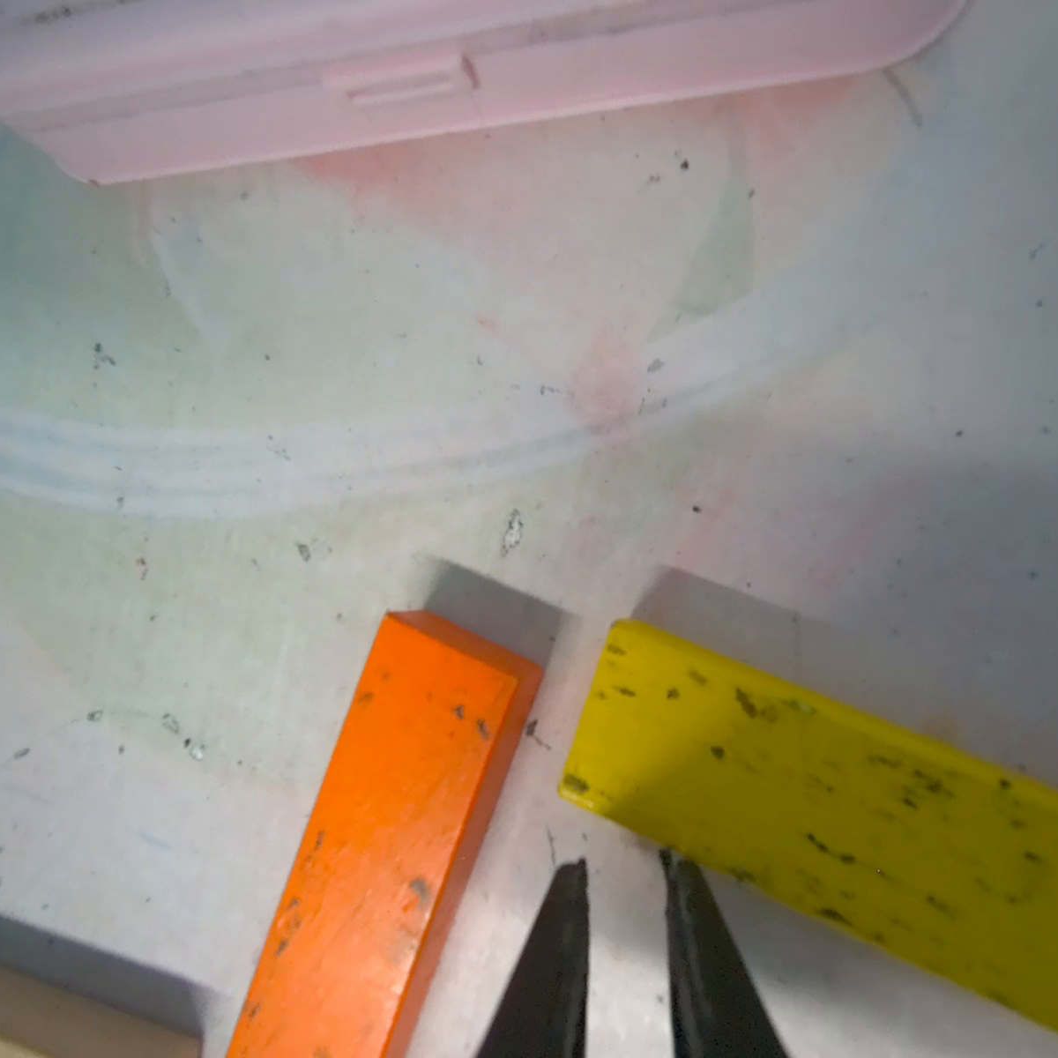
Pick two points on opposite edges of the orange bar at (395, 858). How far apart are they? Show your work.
True span ≈ 3.0 cm
Opposite edges: (306, 826), (465, 884)
Span in the image = sqrt((465 - 306)^2 + (884 - 826)^2) = 169 px
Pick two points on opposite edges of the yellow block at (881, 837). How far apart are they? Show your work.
True span ≈ 3.0 cm
Opposite edges: (841, 930), (926, 736)
Span in the image = sqrt((926 - 841)^2 + (930 - 736)^2) = 212 px
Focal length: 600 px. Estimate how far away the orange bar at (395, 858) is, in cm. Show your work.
Depth = focal length * true span / span in the image = 600 * 3.0 / 169 = 10.7 cm
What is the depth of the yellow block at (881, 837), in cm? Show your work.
Depth = focal length * true span / span in the image = 600 * 3.0 / 212 = 8.5 cm
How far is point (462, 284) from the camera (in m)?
0.124
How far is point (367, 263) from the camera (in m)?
0.130
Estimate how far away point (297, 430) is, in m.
0.131
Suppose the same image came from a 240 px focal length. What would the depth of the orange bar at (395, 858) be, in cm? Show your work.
Depth = focal length * true span / span in the image = 240 * 3.0 / 169 = 4.3 cm
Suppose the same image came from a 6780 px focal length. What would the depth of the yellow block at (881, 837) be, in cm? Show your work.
Depth = focal length * true span / span in the image = 6780 * 3.0 / 212 = 95.9 cm
